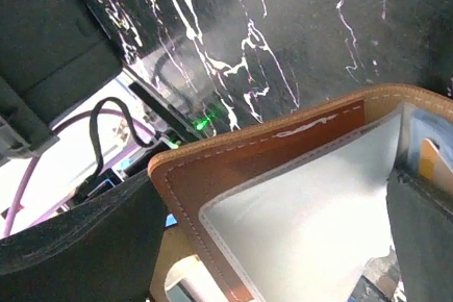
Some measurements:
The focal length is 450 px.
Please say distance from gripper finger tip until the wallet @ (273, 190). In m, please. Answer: That's about 0.028 meters.
